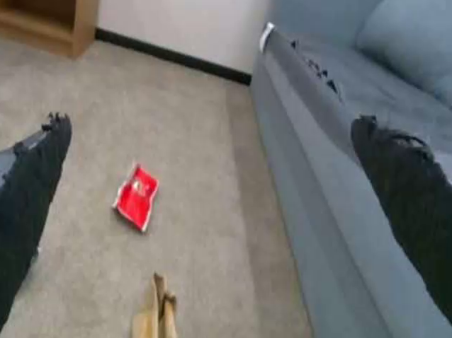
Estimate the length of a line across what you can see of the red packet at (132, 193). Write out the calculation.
True span ~ 8.9 cm
Edge pixels: (121, 185), (151, 206)
Span in pixels = sqrt((151 - 121)**2 + (206 - 185)**2) = 37 px
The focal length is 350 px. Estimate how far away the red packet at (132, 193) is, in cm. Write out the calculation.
Distance from the camera = focal length * true span / span in pixels = 350 * 8.9 / 37 = 84.2 cm
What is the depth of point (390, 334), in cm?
44.6
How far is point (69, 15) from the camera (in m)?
1.690
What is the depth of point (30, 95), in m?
1.134
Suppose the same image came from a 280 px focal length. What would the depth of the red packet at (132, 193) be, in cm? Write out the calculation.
Distance from the camera = focal length * true span / span in pixels = 280 * 8.9 / 37 = 67.4 cm
